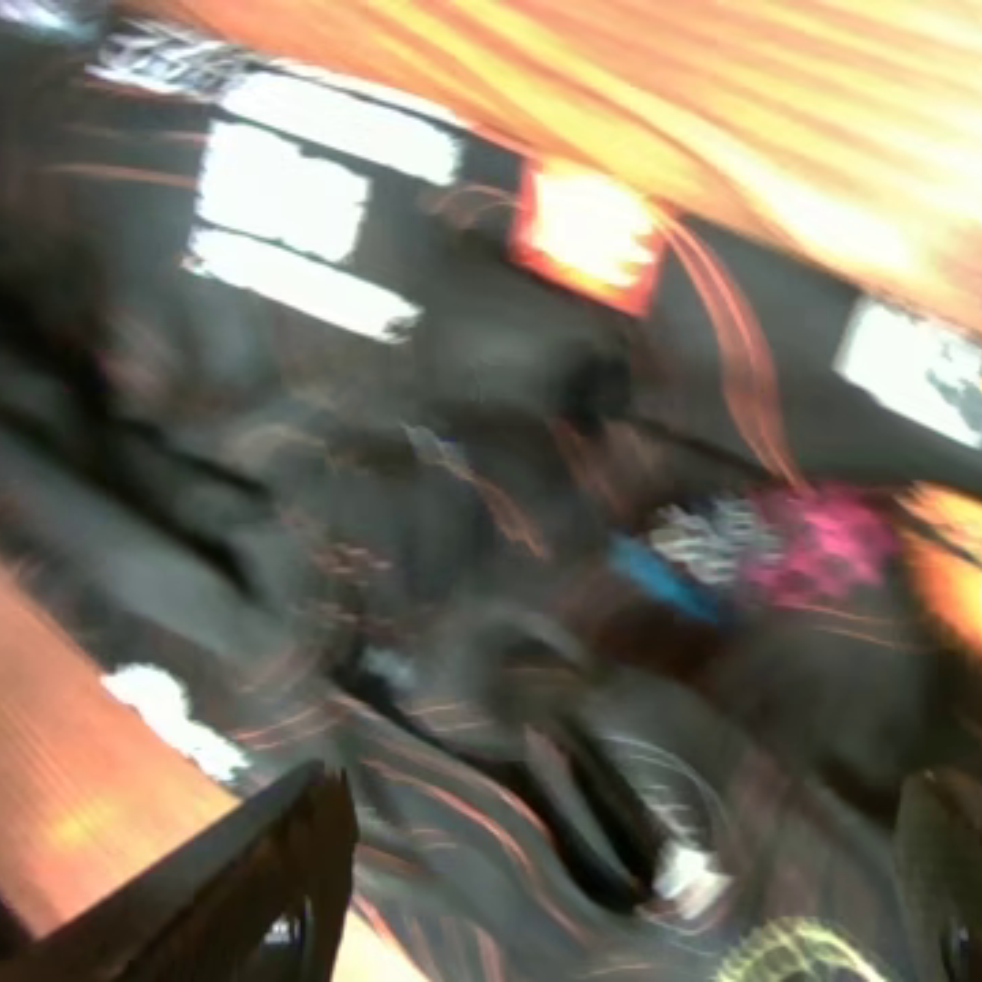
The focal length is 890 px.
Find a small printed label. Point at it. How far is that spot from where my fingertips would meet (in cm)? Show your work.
Where the fingertips would meet: at (620, 812), depth ~ 9.5 cm
Small printed label: at (923, 369), depth ~ 16.7 cm
Ahead = object depth - fingertip depth = 16.7 - 9.5 = 7.2 cm
Right of the fingertips ~ 5.7 cm
Down from the fingertips ~ -5.7 cm
Total distance = sqrt(ahead**2 + right**2 + down**2) = sqrt(7.2**2 + 5.7**2 + (-5.7)**2) = 10.8 cm
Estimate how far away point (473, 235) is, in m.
0.199
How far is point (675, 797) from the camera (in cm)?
18.6
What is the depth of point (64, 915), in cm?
32.5
